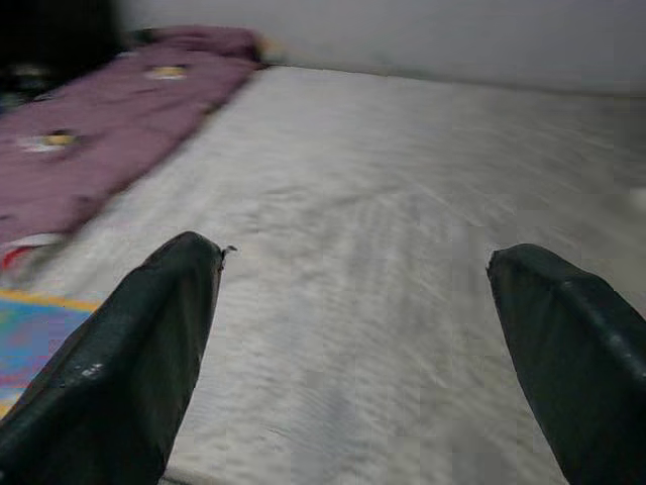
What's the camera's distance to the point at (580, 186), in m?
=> 0.847m or so.
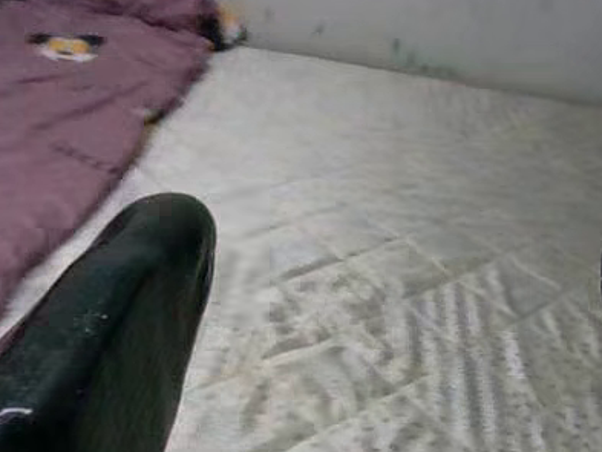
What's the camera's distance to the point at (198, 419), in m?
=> 0.543m or so.
